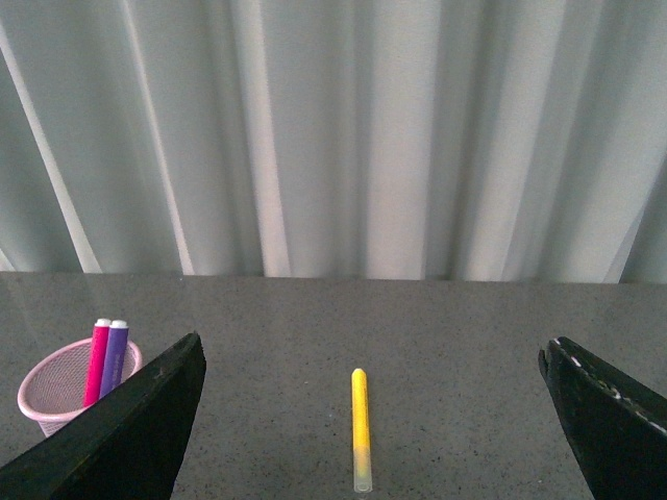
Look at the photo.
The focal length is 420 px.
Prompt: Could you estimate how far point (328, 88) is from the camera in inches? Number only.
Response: 21.0

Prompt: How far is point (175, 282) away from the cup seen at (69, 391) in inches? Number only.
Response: 11.2

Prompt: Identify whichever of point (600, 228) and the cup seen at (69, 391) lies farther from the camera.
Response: point (600, 228)

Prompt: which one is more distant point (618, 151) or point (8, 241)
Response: point (8, 241)

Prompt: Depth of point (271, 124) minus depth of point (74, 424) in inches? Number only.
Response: 18.0

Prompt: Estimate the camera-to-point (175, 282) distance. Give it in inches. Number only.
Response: 25.2

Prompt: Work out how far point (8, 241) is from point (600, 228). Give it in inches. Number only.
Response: 35.7

